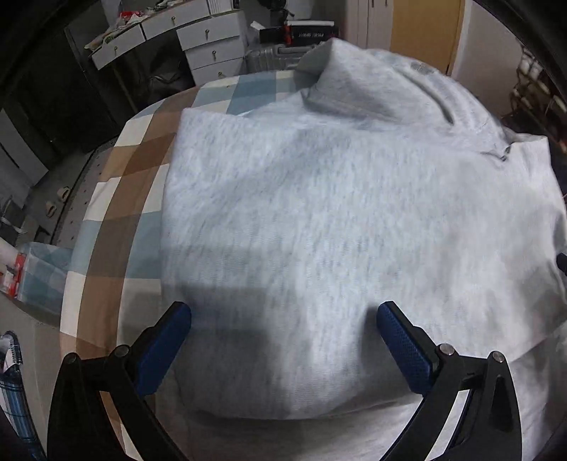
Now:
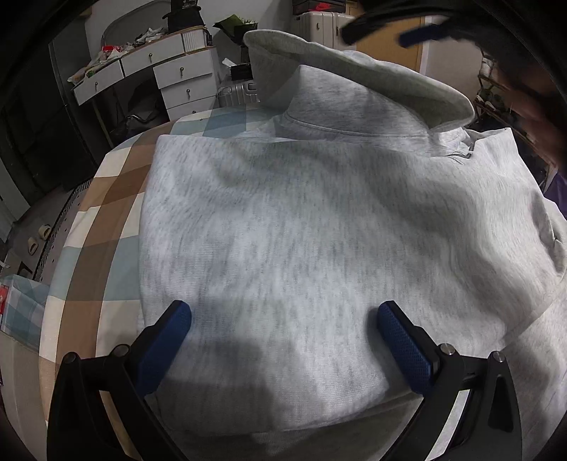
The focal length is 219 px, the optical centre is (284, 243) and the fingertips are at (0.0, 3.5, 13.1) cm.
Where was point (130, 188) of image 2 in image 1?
[152, 158]
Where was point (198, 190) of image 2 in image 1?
[226, 176]
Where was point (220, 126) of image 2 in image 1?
[248, 95]
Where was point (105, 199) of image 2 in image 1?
[126, 170]
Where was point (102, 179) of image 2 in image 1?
[123, 149]
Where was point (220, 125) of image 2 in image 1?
[248, 93]
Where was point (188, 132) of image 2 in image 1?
[214, 99]
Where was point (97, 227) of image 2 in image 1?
[118, 199]
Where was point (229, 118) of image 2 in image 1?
[257, 86]
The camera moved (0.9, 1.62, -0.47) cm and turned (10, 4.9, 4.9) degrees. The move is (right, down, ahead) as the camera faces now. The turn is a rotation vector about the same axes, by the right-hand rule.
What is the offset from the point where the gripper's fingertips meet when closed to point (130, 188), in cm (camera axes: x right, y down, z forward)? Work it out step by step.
In image 1: (152, 158)
Lens distortion: too large to triangulate
Depth ≈ 17.6 cm
Right of the camera ≈ -15.6 cm
Down from the camera ≈ -5.6 cm
Offset = (right, down, depth) − fingertips = (-15.6, -5.6, 17.6) − (0.0, 3.5, 13.1) = (-15.6, -9.1, 4.5) cm
Between the fingers? no
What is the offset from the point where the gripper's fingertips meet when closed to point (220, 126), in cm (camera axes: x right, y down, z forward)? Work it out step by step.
In image 1: (248, 95)
Lens distortion: too large to triangulate
Depth ≈ 24.4 cm
Right of the camera ≈ -8.2 cm
Down from the camera ≈ -15.0 cm
Offset = (right, down, depth) − fingertips = (-8.2, -15.0, 24.4) − (0.0, 3.5, 13.1) = (-8.2, -18.5, 11.3) cm
Between the fingers? no
